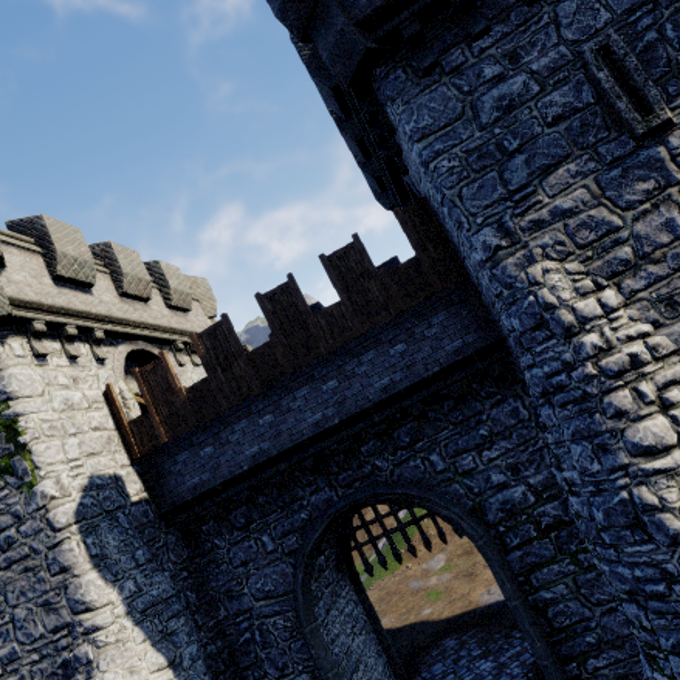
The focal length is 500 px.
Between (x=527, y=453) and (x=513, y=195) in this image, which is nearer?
(x=513, y=195)

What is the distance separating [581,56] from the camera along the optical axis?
8.46 m

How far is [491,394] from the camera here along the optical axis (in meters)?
11.5

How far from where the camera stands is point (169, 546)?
41.9ft

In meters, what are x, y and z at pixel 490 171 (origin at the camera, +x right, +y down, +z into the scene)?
(2.60, -2.90, 8.74)

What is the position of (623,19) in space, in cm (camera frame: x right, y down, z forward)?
(465, -523, 839)

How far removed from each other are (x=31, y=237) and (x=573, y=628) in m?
16.6

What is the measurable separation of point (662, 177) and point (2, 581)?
15.2 m

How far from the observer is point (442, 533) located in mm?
14296

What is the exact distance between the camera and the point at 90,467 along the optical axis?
11.8 meters

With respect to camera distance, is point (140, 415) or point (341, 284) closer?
point (341, 284)

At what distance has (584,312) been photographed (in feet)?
25.9

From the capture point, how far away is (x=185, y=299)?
748 inches

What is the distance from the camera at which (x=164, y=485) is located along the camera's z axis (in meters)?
13.0

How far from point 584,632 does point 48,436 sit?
12.7 m

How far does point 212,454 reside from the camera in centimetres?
1275

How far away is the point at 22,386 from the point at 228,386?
4.62 metres

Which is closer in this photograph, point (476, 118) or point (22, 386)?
point (476, 118)

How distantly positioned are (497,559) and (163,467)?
28.6 ft

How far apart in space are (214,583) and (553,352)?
34.5ft

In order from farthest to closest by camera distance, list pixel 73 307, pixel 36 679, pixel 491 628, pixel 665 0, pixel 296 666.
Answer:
1. pixel 491 628
2. pixel 73 307
3. pixel 296 666
4. pixel 36 679
5. pixel 665 0

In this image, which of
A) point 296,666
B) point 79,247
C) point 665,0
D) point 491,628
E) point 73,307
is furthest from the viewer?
point 491,628

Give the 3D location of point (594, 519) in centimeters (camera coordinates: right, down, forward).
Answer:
(410, 292, 784)
